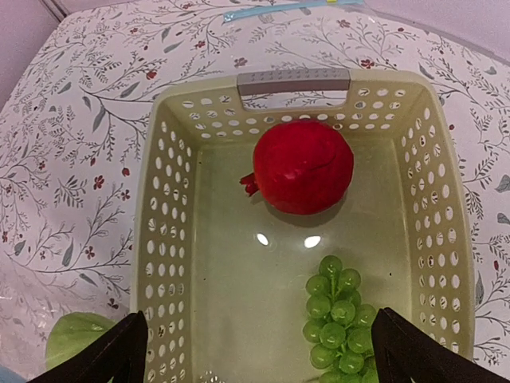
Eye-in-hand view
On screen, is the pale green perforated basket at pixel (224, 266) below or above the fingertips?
above
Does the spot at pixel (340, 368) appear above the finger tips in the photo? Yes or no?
no
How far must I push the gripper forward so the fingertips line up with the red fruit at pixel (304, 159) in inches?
3.9 inches
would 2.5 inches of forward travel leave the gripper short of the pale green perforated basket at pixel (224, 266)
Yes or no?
yes
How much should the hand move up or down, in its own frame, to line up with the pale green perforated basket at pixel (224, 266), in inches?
2.7 inches down
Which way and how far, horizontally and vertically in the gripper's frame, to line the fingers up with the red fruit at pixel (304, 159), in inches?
1.2 inches to the right, then 1.3 inches up
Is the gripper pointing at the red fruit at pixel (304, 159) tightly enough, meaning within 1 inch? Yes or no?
no
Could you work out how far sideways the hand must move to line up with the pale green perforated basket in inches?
1.1 inches to the left
